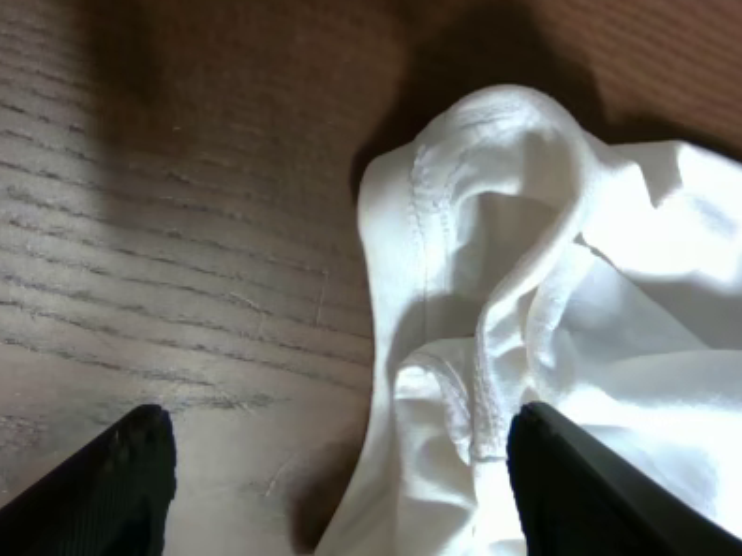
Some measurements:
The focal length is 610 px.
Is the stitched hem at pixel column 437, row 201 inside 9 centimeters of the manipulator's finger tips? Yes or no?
yes
